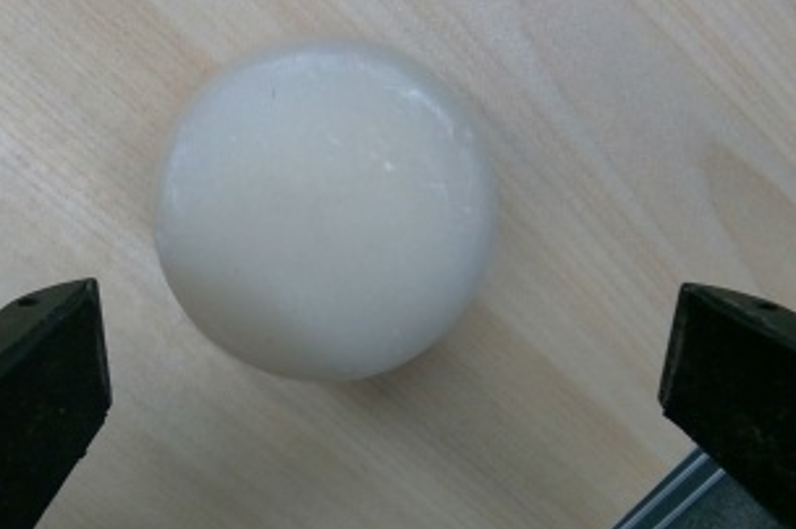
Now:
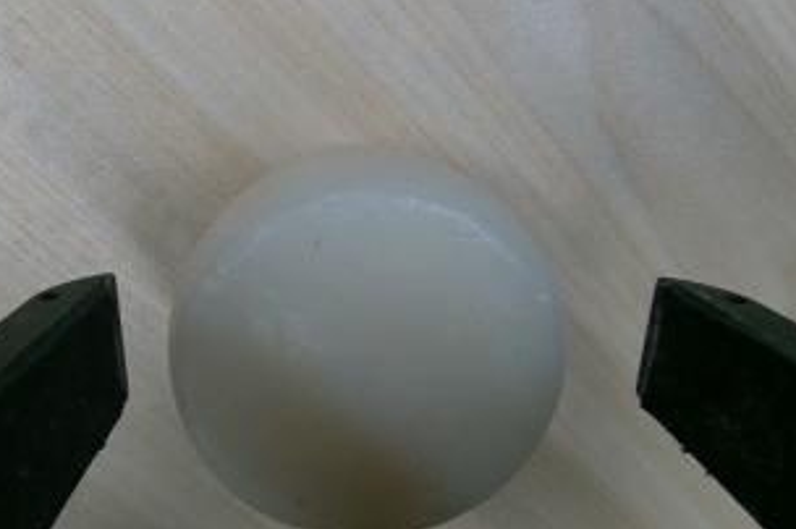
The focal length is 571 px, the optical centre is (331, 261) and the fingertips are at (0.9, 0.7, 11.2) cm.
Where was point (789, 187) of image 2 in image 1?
[696, 85]
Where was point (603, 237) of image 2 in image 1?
[538, 136]
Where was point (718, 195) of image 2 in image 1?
[635, 94]
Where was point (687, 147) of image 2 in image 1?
[603, 52]
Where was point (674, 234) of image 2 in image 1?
[600, 131]
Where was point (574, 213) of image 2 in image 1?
[510, 116]
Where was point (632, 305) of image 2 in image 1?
[571, 199]
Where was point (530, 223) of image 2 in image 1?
[469, 119]
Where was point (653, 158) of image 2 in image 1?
[574, 62]
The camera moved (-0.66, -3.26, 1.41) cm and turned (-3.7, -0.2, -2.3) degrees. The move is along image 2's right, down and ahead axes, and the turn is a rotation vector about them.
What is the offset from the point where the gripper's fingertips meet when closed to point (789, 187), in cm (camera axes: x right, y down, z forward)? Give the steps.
Same point in image 1: (696, 85)
Lens distortion: small
Without the rotation = (696, 85) rotated by (3.7, 0.2, 2.3) degrees = (714, 59)
Parallax in y = 59 − 187 = -128 px
Pixels from centre = 59 − 261 = -202 px
Depth = (focal length × move down − pixels from centre × move ahead) / parallax = (571 × (-3.26) − (-202) × 1.41) / (-128) = (-1861.46 − (-284.82)) / (-128) = -1576.64 / (-128) = 12.3 cm
Right of the camera = (x − centre x) × depth / focal length = (789 − 331) × 12.3 / 571 = 9.9 cm
Down from the camera = (y − centre y) × depth / focal length = (187 − 261) × 12.3 / 571 = -1.6 cm
Offset = (right, down, depth) − fingertips = (9.9, -1.6, 12.3) − (0.9, 0.7, 11.2) = (9.0, -2.3, 1.1) cm
Between the fingers? no
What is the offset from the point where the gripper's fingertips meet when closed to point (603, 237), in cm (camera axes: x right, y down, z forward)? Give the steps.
Same point in image 1: (538, 136)
Lens distortion: small
Without the rotation = (538, 136) rotated by (3.7, 0.2, 2.3) degrees = (549, 105)
Parallax in y = 105 − 237 = -132 px
Pixels from centre = 105 − 261 = -156 px
Depth = (focal length × move down − pixels from centre × move ahead) / parallax = (571 × (-3.26) − (-156) × 1.41) / (-132) = (-1861.46 − (-219.96)) / (-132) = -1641.5 / (-132) = 12.4 cm
Right of the camera = (x − centre x) × depth / focal length = (603 − 331) × 12.4 / 571 = 5.9 cm
Down from the camera = (y − centre y) × depth / focal length = (237 − 261) × 12.4 / 571 = -0.5 cm
Offset = (right, down, depth) − fingertips = (5.9, -0.5, 12.4) − (0.9, 0.7, 11.2) = (5.0, -1.2, 1.2) cm
Between the fingers? no
